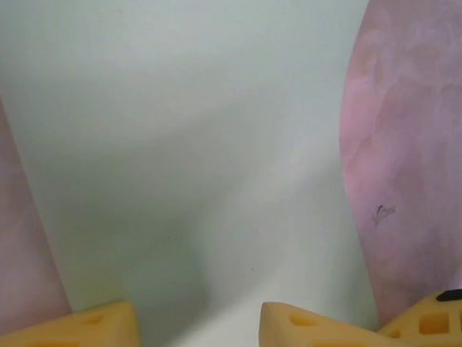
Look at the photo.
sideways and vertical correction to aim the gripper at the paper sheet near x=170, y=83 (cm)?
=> left 0.7 cm, up 5.2 cm
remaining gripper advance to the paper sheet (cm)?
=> 2.9 cm
